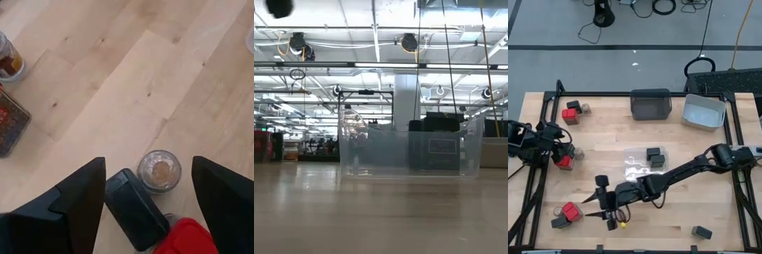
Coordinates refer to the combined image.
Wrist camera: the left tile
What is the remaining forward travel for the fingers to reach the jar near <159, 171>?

I'd say 8cm.

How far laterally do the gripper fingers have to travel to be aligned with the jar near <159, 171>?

Roughly 2cm to the right for the jar near <159, 171>.

